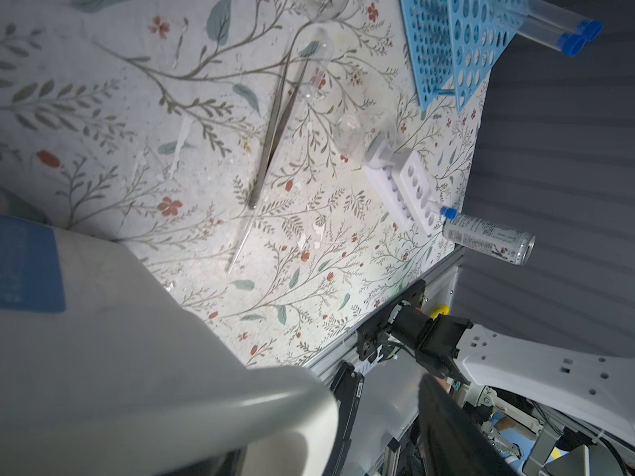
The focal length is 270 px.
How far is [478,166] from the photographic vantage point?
0.593 m

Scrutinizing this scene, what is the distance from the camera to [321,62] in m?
0.241

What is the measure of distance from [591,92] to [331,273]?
0.532 metres

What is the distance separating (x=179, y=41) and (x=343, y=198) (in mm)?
197

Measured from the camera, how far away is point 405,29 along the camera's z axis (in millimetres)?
296

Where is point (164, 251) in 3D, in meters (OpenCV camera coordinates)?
(-0.112, 0.009, 0.205)

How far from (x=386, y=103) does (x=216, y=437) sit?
0.332 m

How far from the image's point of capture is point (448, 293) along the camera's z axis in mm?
689

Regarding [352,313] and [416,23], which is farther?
[352,313]

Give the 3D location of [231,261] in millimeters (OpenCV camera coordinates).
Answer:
(-75, 20, 244)

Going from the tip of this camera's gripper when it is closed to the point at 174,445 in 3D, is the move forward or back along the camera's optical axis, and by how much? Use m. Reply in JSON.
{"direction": "back", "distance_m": 0.031}

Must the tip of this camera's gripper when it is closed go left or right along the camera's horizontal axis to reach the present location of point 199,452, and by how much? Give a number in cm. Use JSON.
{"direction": "left", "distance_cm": 3.3}

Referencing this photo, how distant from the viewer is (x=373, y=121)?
0.309m

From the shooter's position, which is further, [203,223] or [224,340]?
[224,340]

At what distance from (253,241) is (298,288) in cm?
8.6

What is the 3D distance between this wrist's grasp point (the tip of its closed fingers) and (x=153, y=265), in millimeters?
169

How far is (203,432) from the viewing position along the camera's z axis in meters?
0.067

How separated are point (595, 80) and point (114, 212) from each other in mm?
682

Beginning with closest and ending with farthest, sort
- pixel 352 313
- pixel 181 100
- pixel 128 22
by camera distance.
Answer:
pixel 128 22 → pixel 181 100 → pixel 352 313

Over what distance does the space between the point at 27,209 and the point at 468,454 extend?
222 mm

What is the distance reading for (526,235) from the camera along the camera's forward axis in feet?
1.421

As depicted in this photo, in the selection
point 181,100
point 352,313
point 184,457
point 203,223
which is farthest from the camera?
point 352,313

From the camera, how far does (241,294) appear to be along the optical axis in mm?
261

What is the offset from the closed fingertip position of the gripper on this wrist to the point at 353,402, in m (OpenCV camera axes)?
(0.050, 0.179, 0.302)

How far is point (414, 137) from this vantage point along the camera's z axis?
373 mm

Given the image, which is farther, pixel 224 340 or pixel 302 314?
pixel 302 314

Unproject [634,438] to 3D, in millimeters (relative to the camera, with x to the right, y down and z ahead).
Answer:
(280, 166, 216)
